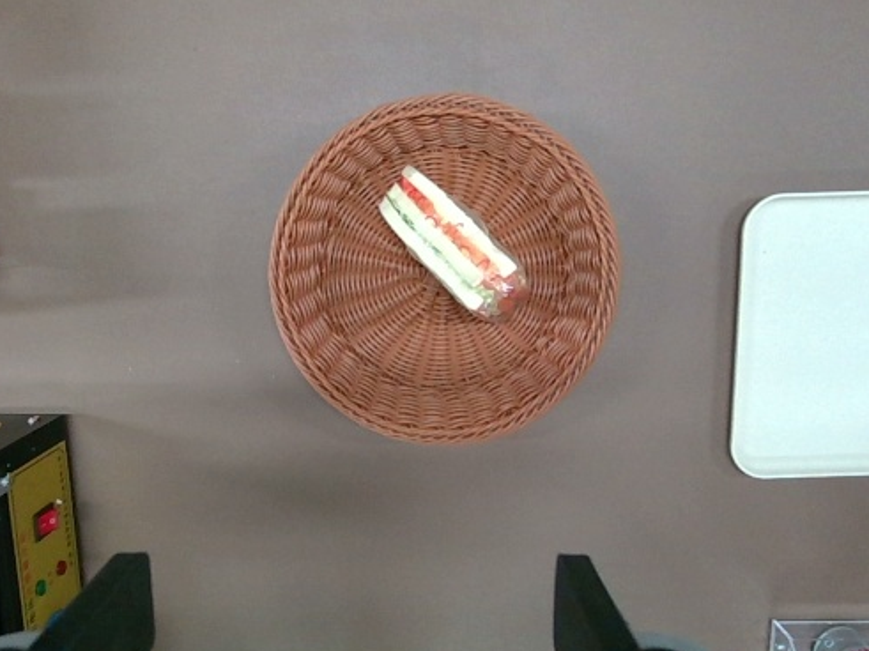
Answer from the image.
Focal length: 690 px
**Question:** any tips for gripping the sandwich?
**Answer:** grip gently, don't squash it

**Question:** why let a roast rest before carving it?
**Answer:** Resting helps the meat hold onto its juices when it's cut.

**Question:** How far does the sandwich at (448, 241) sit to either side of the jaws? Report lengths in cm.
**Answer:** 4.4 centimeters right

**Question:** What is the vertical displacement of the sandwich at (448, 241) from the gripper axis in the gripper's own frame? Report lengths in cm.
**Answer:** 7.0 centimeters up

**Question:** How far should I advance the hand so its fingertips are level with the sandwich at (448, 241)? Report lengths in cm.
**Answer:** 38.0 centimeters

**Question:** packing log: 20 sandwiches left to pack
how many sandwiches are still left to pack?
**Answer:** 20 sandwiches

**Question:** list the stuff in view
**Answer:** basket, sandwich, pale tray, black and yellow device, gripper fingers

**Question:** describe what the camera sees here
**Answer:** A wrapped sandwich sits in a round woven basket on a grey surface, with a pale tray to the right and a black and yellow device at the lower left.

